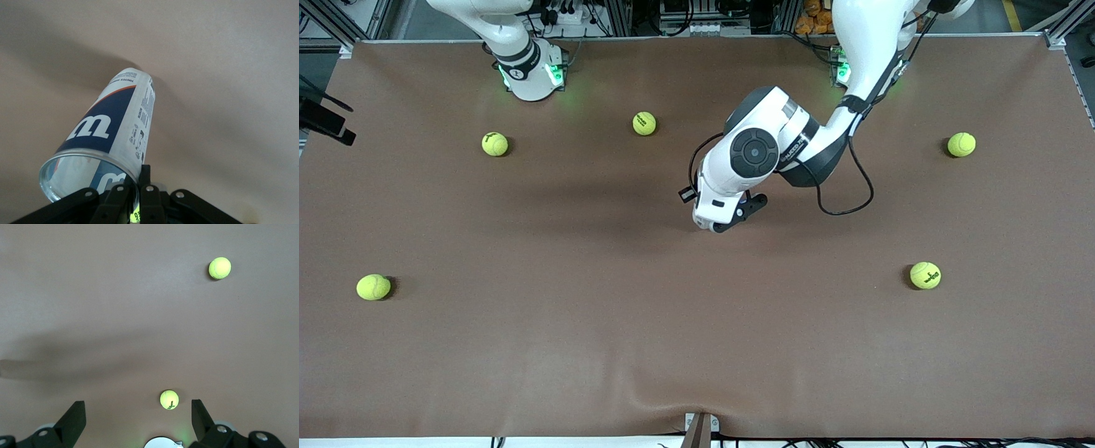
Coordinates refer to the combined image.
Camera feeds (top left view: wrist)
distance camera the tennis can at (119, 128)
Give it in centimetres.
14.4 centimetres

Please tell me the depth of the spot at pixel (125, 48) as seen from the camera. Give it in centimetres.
30.9 centimetres

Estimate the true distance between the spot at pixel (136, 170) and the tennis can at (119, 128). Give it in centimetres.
3.5 centimetres

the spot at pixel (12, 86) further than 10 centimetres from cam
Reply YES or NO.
YES

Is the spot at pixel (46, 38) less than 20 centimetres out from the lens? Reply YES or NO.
NO

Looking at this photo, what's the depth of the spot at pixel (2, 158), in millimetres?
422 millimetres

